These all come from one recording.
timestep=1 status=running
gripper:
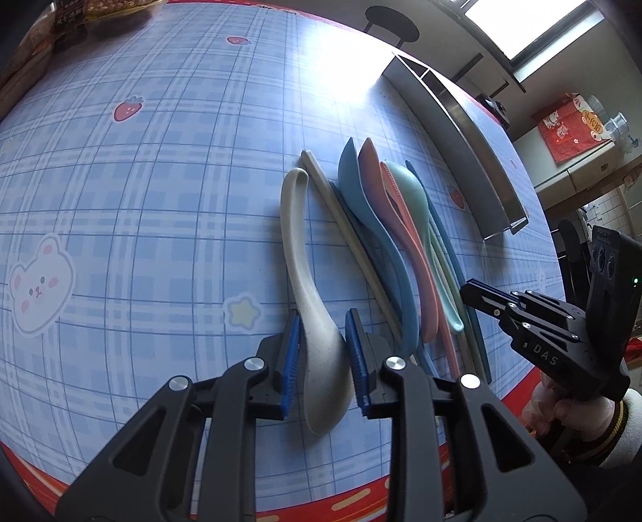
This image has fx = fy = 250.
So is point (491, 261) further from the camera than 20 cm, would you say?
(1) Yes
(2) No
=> 1
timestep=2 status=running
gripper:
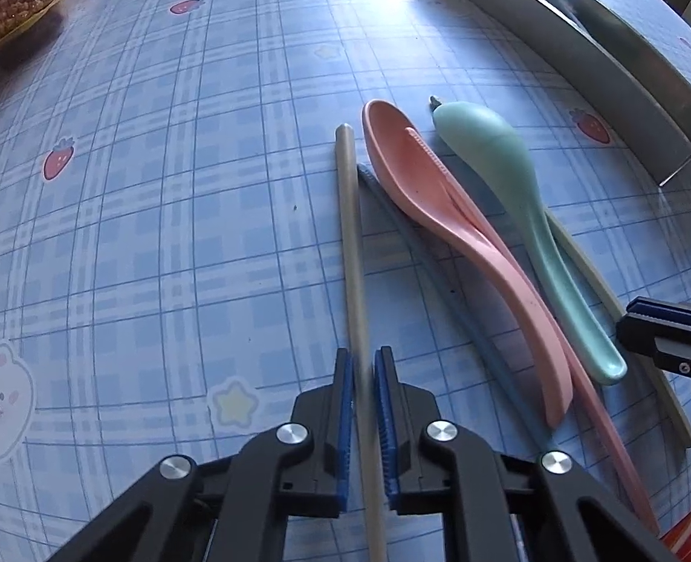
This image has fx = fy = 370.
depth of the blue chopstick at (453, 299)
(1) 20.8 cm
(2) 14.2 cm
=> 2
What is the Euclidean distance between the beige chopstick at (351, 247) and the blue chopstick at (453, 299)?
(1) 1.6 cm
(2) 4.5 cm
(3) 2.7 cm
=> 2
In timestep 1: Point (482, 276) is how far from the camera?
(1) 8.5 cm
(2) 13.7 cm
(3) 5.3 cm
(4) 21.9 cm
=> 4
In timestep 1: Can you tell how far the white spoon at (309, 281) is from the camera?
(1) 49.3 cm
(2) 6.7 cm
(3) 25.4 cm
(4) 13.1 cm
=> 4
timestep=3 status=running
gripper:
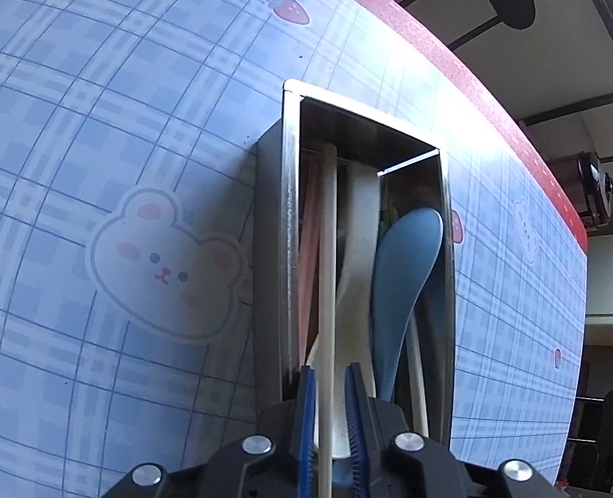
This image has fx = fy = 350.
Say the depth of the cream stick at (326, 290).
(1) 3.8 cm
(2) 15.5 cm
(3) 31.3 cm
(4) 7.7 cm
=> 2
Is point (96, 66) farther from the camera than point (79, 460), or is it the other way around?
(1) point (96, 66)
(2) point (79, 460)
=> 1
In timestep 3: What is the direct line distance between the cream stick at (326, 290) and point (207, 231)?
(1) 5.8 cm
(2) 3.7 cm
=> 1
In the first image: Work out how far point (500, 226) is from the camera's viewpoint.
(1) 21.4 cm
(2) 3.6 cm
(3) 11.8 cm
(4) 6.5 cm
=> 1
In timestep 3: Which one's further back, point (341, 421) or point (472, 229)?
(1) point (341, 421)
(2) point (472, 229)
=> 2
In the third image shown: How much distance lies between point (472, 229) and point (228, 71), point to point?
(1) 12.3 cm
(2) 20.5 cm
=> 2
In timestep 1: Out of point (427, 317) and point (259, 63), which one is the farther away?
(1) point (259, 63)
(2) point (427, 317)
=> 1
